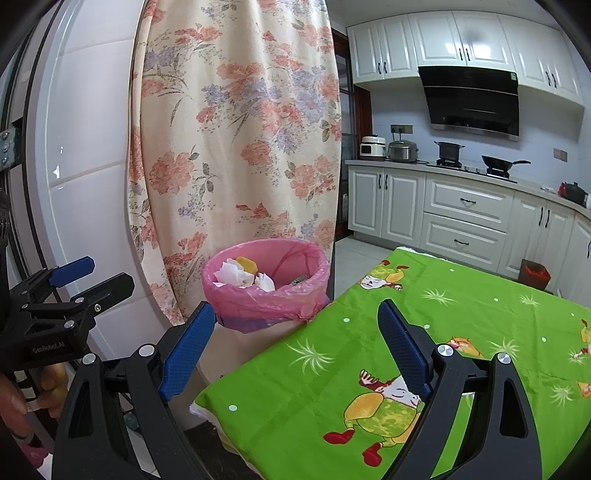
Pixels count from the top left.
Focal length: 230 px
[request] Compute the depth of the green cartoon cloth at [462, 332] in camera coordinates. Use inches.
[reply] 11.4
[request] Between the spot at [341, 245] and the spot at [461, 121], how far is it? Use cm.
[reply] 170.1
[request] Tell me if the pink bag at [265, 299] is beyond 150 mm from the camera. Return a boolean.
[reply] true
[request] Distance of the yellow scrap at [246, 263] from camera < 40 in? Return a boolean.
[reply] true
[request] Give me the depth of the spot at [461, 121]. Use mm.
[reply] 1414
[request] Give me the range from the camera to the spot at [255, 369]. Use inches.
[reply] 11.3
